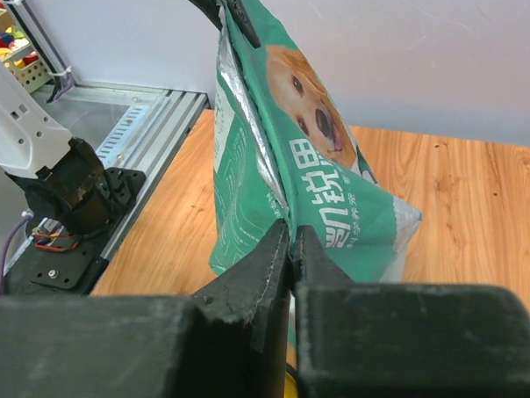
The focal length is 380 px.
Q: State the distance between the gripper fingertips and the bag at column 293, row 174. Give it in cm.
A: 3
